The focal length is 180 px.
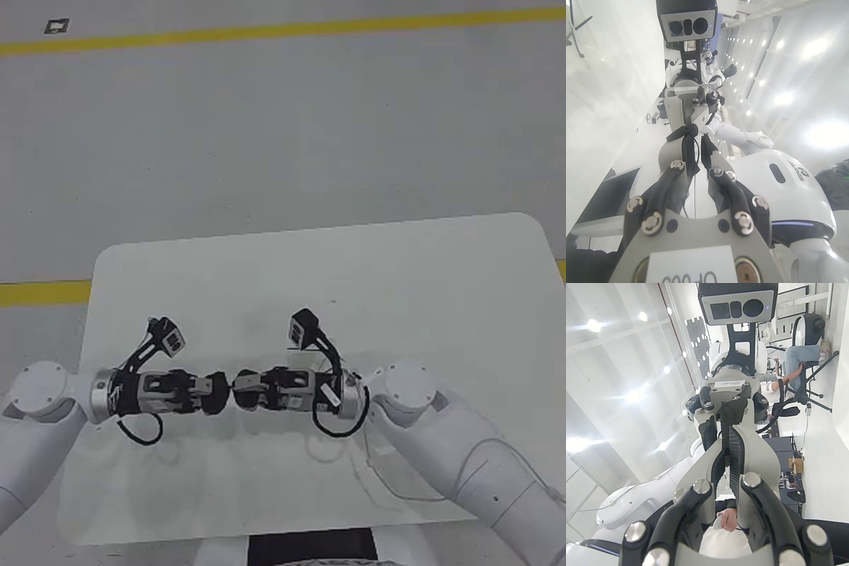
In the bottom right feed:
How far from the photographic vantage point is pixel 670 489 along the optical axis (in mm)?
464

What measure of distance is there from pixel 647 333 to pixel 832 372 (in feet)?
13.571

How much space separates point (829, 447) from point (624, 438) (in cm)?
368.4

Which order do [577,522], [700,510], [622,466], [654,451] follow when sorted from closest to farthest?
[700,510] → [577,522] → [622,466] → [654,451]

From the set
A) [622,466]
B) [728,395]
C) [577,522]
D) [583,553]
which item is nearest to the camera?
[728,395]

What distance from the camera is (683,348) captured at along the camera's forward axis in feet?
18.861

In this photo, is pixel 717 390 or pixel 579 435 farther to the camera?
pixel 579 435

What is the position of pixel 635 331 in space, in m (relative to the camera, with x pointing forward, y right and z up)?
(4.234, -1.519, 1.986)

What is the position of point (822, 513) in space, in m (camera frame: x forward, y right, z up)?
(2.765, 2.002, -1.551)

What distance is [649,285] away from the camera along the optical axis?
16.277 feet

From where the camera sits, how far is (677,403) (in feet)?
17.314

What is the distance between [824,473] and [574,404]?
4135 millimetres

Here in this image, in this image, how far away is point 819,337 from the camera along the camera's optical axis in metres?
2.146

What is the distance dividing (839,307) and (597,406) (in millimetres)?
3767

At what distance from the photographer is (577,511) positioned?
3.112m

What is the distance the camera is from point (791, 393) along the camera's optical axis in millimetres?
2236

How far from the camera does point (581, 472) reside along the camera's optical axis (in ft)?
10.624

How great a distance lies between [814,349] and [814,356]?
0.244ft

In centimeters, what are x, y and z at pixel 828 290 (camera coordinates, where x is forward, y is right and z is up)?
(192.9, 133.8, 145.7)

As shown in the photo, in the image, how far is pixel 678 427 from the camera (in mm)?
5267

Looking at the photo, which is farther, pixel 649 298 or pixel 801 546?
pixel 649 298

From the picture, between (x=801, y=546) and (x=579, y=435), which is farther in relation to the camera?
(x=579, y=435)

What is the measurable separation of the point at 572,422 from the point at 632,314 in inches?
104.37
